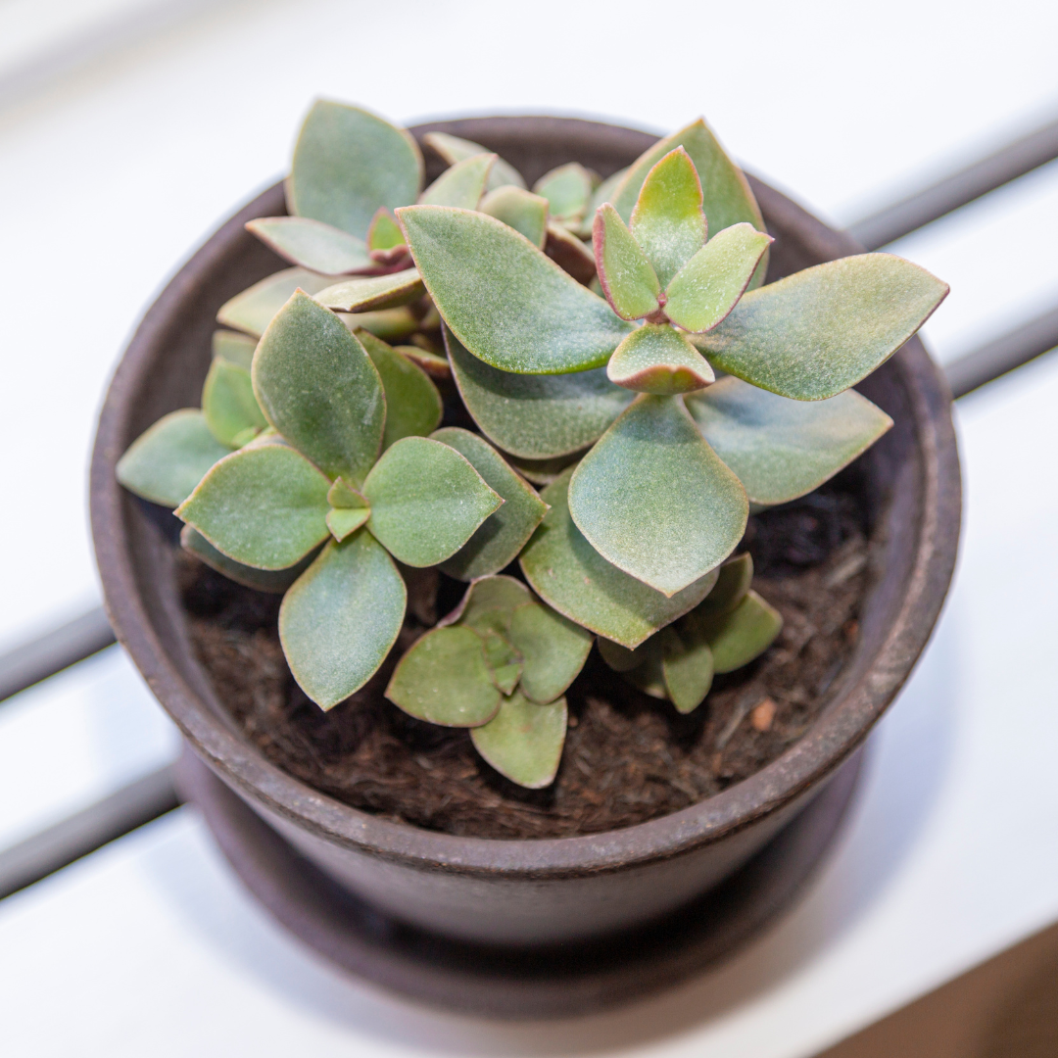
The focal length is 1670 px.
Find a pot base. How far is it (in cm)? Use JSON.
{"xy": [495, 965], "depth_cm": 26.9}
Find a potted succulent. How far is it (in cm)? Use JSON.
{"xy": [525, 495], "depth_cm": 20.1}
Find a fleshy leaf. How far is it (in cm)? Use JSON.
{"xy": [824, 324], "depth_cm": 19.7}
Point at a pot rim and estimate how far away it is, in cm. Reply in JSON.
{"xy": [523, 854], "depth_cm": 20.4}
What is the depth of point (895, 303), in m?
0.19
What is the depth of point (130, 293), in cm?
33.4
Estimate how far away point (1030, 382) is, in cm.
32.7
